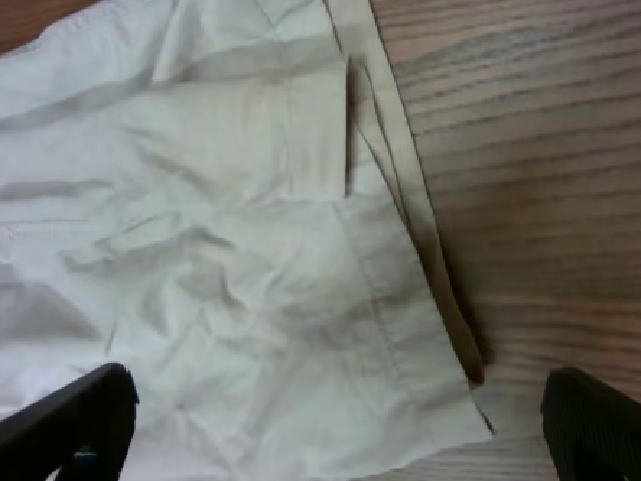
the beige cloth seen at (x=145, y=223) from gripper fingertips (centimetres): 22
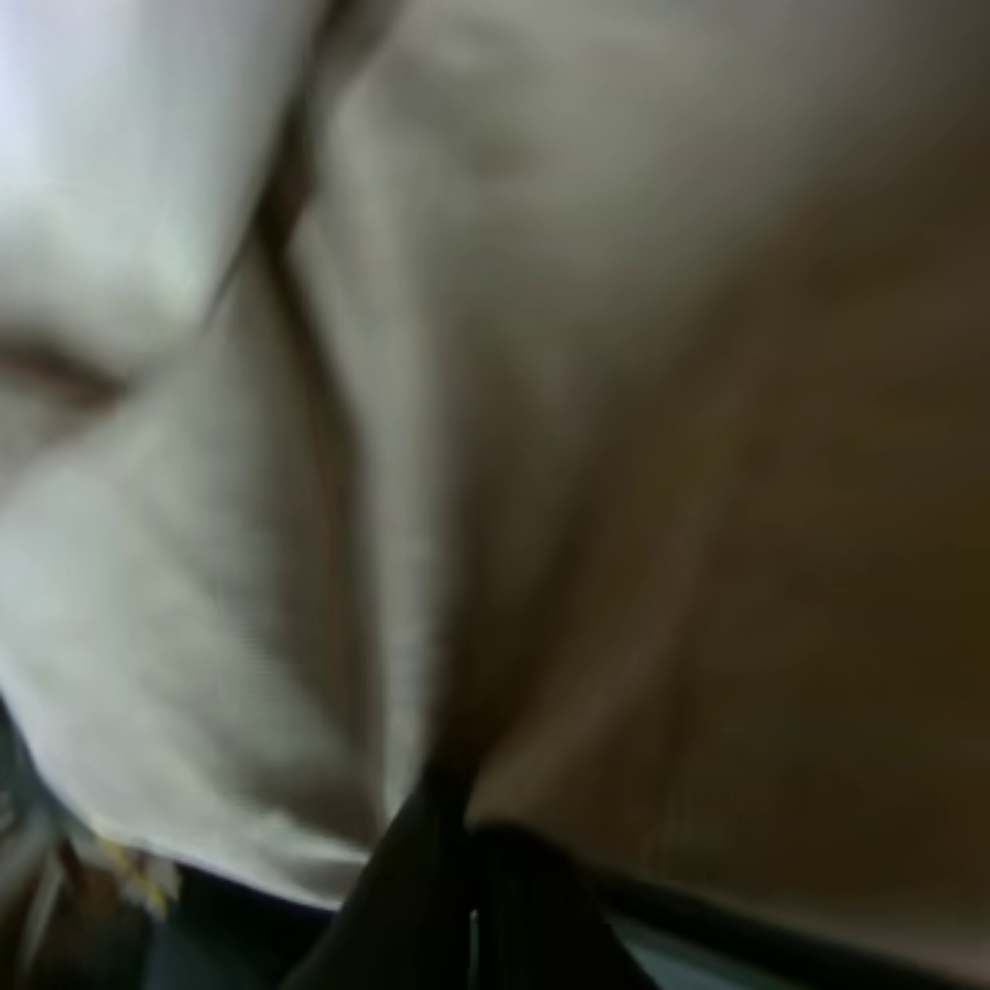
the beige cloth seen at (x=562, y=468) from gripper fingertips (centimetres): 6
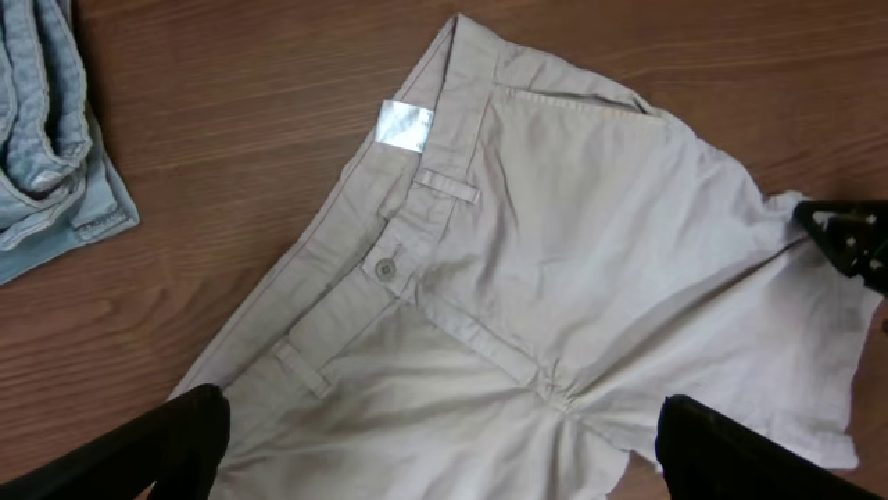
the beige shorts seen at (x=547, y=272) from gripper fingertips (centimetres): 33
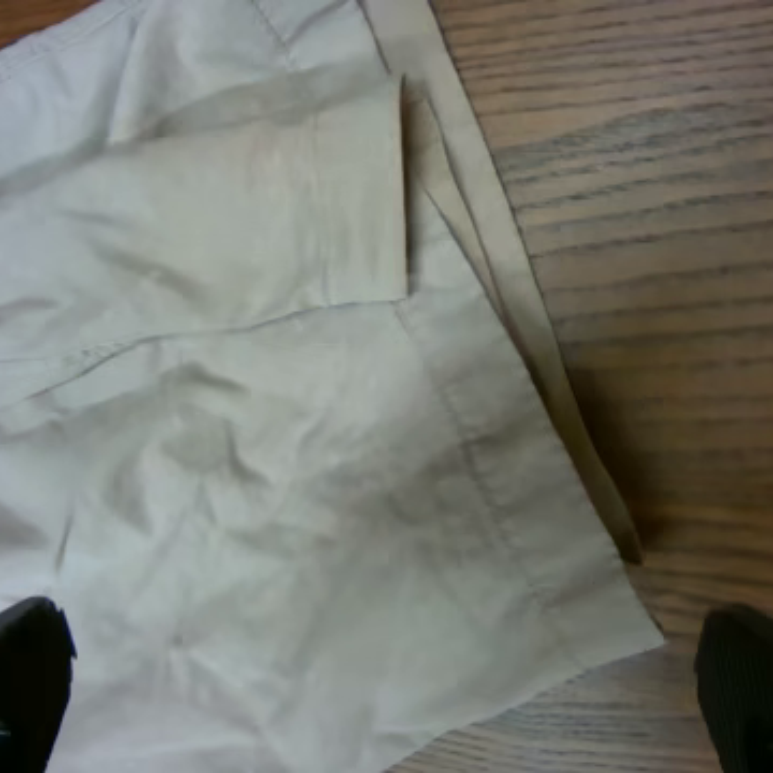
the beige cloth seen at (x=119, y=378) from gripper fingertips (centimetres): 20
